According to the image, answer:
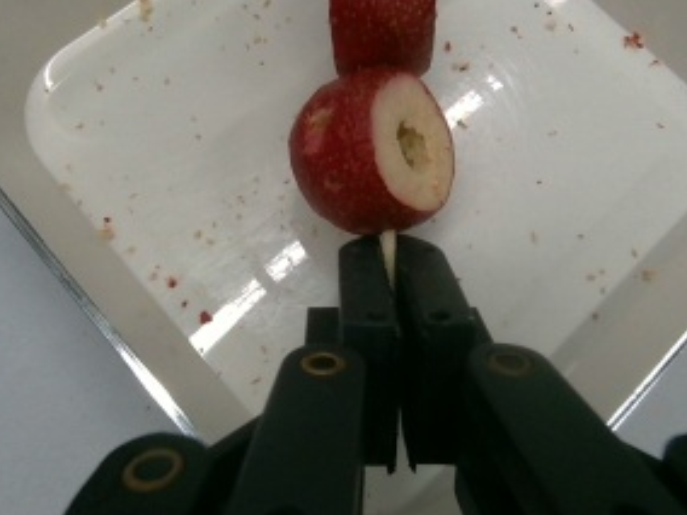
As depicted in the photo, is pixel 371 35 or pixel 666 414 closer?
pixel 371 35

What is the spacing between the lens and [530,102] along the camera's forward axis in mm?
129

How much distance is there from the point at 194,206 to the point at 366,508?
72 mm

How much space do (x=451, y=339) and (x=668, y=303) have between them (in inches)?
2.71

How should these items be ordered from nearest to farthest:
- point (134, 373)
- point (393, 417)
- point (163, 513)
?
point (163, 513), point (393, 417), point (134, 373)

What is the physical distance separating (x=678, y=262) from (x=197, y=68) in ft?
0.40

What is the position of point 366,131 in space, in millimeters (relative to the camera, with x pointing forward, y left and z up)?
(81, -4, 20)

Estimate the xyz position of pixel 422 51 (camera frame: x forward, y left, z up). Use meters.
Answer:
(0.095, -0.014, 0.038)

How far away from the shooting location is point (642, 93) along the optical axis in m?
0.13

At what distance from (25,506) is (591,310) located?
0.409 ft

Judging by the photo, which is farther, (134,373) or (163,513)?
(134,373)

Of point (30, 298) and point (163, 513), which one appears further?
point (30, 298)

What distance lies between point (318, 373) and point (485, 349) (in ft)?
0.08

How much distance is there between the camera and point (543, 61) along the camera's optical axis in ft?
0.43

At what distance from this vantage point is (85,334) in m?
0.11

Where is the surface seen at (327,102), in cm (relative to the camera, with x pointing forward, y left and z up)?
(8.3, 0.3, 2.5)

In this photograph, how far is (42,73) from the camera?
121 mm

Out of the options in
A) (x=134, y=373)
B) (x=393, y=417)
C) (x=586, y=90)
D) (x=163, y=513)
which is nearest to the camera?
(x=163, y=513)

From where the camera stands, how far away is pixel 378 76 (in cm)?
8.5

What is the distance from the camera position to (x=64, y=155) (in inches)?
4.59

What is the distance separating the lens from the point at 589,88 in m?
0.13

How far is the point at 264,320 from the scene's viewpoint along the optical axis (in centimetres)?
11.1

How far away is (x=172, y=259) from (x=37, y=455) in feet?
0.16
